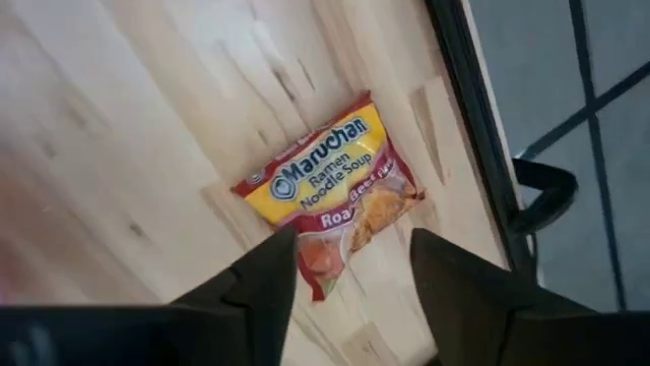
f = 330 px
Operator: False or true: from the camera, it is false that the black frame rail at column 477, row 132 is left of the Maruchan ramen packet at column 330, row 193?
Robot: true
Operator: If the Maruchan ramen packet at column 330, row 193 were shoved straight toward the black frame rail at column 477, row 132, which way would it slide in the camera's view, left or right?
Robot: right
